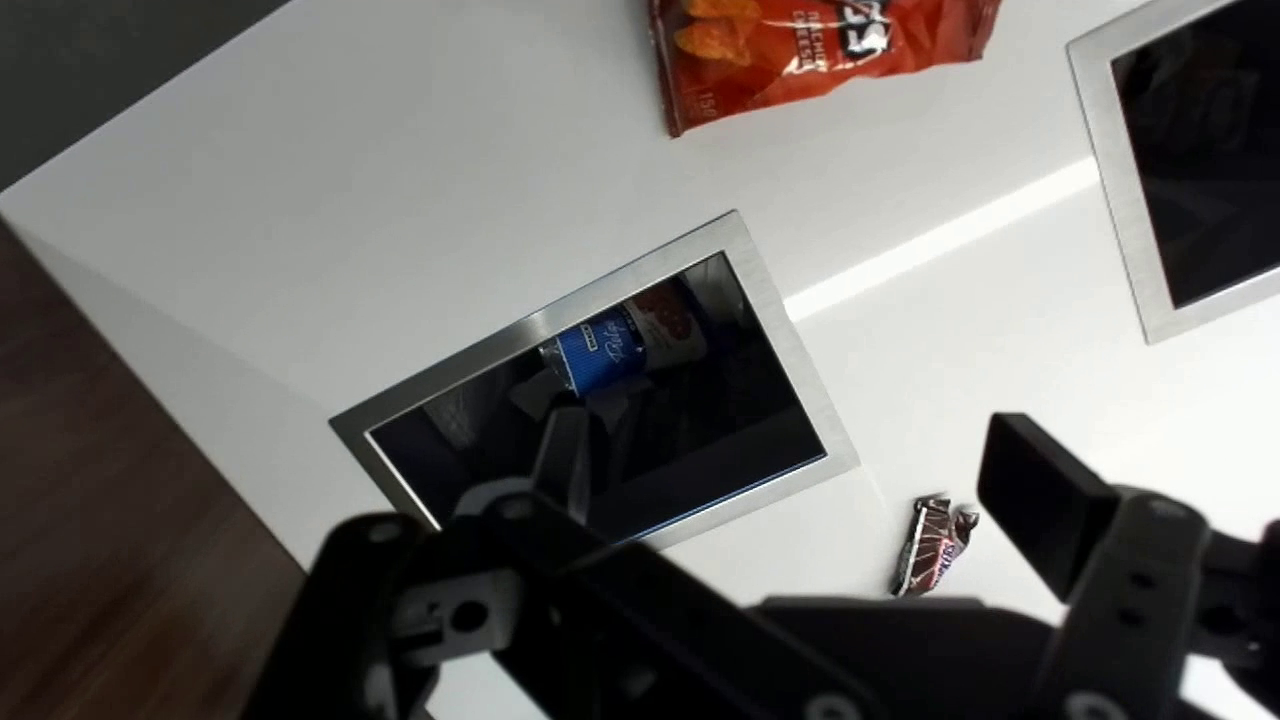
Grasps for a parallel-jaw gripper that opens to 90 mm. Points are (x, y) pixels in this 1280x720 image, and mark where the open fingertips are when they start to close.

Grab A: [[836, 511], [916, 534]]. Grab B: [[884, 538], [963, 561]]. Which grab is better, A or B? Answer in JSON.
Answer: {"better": "B", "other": "finger_hits_object"}

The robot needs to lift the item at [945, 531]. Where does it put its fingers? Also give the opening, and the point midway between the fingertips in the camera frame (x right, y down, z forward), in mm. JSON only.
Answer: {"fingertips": [[887, 543], [967, 556]], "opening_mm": 57, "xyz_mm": [192, 127, 498]}

